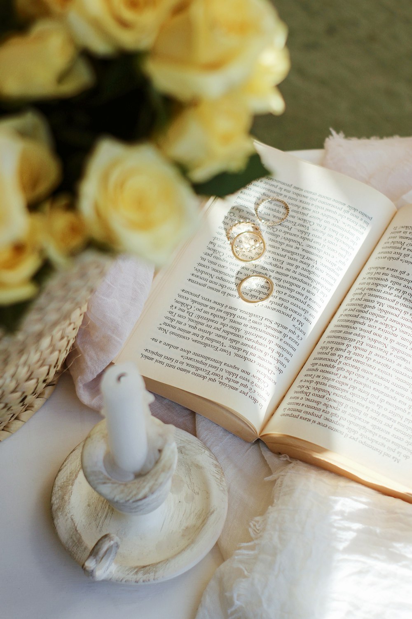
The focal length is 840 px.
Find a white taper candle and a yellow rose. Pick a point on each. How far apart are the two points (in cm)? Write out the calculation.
White taper candle: pixel (125, 416), depth ≈ 49.3 cm
Yellow rose: pixel (136, 200), depth ≈ 40.0 cm
Difference across the image ≈ 11.4 cm
Depth difference = 49.3 − 40.0 = 9.3 cm
Total distance = √(difference across the image² + depth difference²) = √(11.4² + 9.3²) = 14.7 cm
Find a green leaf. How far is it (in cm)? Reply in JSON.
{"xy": [232, 179], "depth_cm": 47.2}
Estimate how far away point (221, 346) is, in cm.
71.9
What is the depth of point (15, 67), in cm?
40.3
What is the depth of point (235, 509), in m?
0.667
